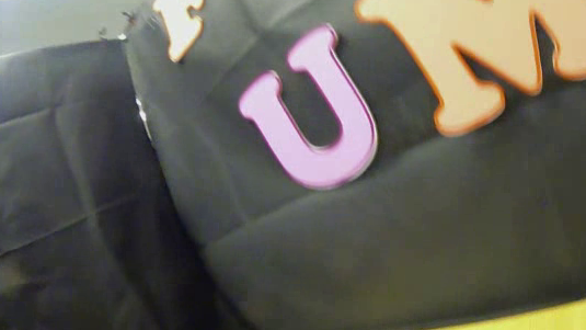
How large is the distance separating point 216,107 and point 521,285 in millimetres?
782

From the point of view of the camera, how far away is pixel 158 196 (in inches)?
44.62

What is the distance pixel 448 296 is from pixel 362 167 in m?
0.308

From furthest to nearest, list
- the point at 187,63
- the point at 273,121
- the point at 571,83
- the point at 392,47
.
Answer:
1. the point at 187,63
2. the point at 273,121
3. the point at 392,47
4. the point at 571,83

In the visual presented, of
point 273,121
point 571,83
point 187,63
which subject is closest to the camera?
point 571,83

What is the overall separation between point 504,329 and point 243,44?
2.653 feet

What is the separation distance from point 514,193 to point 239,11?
2.392 feet

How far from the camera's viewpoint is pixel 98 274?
0.847 metres

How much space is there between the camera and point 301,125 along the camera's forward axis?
0.699m

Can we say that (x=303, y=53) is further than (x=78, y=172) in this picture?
No

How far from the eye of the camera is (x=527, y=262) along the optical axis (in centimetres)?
46.5

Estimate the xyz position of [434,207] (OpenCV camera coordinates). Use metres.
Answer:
(0.230, 0.074, 0.556)

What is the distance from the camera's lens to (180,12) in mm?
959

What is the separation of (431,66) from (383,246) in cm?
36.7

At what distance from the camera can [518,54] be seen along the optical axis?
44.1 centimetres

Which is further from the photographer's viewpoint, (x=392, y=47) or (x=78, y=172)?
(x=78, y=172)

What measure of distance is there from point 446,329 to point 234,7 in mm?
893

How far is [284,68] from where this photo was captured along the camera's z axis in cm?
70.9

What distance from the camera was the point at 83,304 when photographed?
29.88 inches

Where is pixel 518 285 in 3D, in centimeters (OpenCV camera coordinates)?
(36.8, 21.0, 47.7)

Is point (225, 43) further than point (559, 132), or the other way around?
point (225, 43)

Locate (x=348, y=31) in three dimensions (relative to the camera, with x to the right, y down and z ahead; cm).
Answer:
(8.2, -27.3, 60.2)

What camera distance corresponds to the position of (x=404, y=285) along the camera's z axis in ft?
2.004
